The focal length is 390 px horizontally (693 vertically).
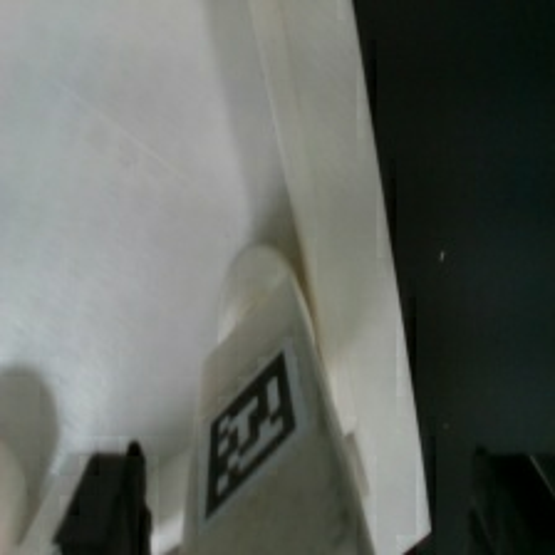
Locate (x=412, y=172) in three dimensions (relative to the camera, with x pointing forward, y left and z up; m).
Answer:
(0.156, -0.052, 0.023)

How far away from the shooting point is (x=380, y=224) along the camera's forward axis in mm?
128

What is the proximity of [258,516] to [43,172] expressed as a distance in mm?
116

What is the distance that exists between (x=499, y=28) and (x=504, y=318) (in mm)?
68

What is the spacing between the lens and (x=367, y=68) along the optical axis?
14.8 cm

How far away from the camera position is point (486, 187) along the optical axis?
0.528 feet

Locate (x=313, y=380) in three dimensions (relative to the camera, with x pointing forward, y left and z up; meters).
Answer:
(0.079, -0.006, -0.012)

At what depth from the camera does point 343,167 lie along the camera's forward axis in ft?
0.405

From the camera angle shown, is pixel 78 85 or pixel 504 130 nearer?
pixel 78 85

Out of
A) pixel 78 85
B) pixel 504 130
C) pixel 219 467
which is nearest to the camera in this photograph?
pixel 219 467

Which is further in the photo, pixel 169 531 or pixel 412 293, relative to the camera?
pixel 412 293

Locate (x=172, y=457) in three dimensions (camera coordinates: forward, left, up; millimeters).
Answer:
(160, 45, -42)

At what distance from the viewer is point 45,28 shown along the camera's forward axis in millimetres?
131

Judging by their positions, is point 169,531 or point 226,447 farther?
point 169,531

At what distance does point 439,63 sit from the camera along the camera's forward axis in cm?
15.1

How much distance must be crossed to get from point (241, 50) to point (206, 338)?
0.206 ft

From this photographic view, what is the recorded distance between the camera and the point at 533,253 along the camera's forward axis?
0.553 feet

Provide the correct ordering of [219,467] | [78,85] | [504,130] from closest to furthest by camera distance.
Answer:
[219,467]
[78,85]
[504,130]

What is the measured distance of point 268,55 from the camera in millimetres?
116

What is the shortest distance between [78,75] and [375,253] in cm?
10.7

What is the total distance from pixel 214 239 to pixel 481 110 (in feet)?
0.358

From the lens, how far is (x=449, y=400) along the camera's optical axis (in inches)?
6.84

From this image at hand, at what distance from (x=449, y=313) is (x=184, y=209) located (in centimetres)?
11.2
